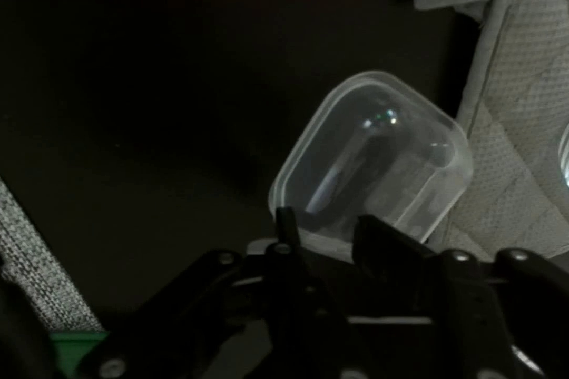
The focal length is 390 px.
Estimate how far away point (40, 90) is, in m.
0.130
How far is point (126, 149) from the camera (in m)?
0.151
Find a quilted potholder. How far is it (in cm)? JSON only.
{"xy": [508, 174], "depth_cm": 22.8}
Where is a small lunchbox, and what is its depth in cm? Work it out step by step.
Position in the image: (369, 160)
Edges: (332, 237), (425, 98)
Size in pixels = sqrt((425 - 332)^2 + (237 - 98)^2) = 167 px
Real size: about 8.1 cm
Depth = focal length * real size / size in pixels = 390 * 8.1 / 167 = 18.9 cm
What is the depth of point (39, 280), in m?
0.163
